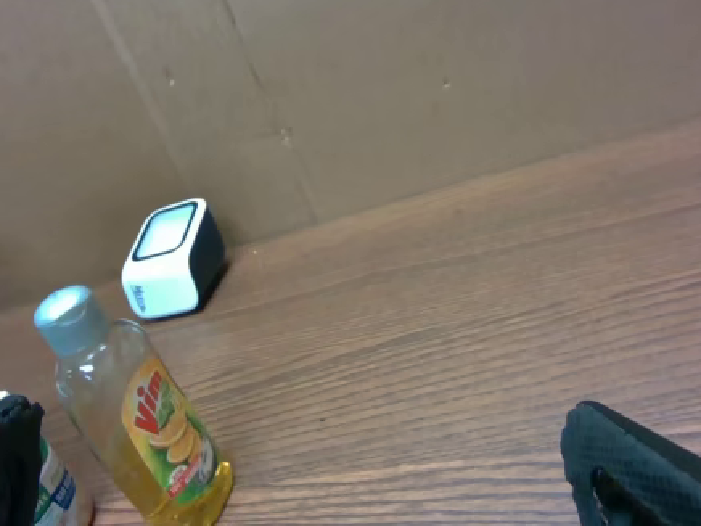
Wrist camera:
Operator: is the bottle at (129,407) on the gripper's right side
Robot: No.
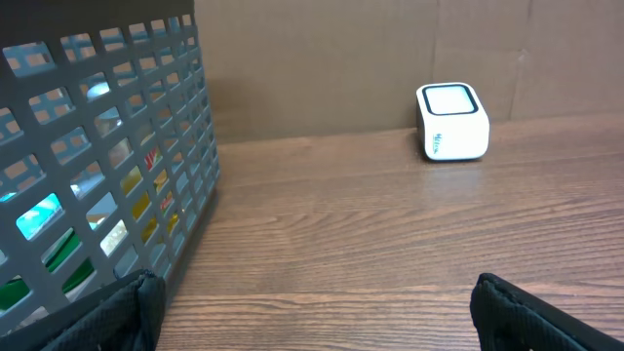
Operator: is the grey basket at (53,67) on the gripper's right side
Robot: No.
